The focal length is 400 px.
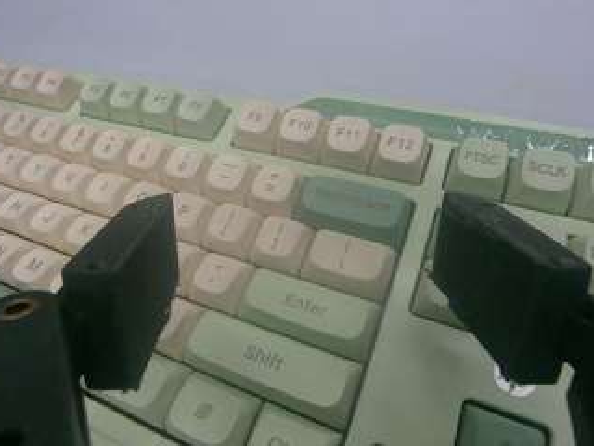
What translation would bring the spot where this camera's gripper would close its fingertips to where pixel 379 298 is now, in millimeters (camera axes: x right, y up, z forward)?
(21, -16, 10)

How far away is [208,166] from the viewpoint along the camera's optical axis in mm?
154

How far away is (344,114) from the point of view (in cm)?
16.3

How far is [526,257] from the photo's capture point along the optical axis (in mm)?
70

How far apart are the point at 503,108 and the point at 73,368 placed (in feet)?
0.70

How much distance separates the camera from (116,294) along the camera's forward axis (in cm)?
6.5

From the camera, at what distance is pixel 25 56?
0.948 feet

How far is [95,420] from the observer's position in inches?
4.48

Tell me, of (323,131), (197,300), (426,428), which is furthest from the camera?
(323,131)

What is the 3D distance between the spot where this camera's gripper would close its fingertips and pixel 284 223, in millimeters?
24

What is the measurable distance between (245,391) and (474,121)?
12.3 centimetres

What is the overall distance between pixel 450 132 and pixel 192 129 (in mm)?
102

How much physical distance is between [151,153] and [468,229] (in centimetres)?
12.3

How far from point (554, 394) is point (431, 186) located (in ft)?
0.23

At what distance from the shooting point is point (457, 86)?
0.706 feet

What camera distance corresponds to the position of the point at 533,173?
0.13 meters

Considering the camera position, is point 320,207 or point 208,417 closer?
point 208,417

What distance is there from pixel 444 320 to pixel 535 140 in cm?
7.6

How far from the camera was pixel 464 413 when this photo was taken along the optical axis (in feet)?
0.34

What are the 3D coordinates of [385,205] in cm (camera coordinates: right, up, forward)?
(2.8, 0.6, 13.1)

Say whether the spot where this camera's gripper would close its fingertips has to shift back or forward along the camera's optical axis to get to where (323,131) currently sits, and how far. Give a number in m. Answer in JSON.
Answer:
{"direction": "forward", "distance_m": 0.039}

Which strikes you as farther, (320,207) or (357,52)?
(357,52)

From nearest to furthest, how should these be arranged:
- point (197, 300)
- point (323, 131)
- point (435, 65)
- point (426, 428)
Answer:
point (426, 428) → point (197, 300) → point (323, 131) → point (435, 65)

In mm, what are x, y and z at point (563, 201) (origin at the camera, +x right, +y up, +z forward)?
(81, 7, 126)

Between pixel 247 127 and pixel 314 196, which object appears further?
pixel 247 127

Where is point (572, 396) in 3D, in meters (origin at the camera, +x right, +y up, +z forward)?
(0.045, -0.029, 0.068)

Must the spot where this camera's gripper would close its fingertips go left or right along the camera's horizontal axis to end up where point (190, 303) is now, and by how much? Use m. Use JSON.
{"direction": "left", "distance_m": 0.037}
